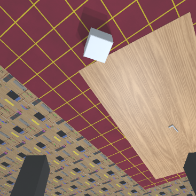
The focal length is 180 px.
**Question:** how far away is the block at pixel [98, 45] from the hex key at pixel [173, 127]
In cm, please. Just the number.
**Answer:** 33.0

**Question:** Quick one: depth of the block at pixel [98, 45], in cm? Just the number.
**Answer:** 32.6

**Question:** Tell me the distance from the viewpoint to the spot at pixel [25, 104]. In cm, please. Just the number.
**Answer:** 130.9

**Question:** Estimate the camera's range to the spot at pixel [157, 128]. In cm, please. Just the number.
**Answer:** 51.7

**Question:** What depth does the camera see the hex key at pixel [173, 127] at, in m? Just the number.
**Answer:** 0.510

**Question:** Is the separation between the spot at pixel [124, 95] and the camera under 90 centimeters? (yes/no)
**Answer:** Yes.

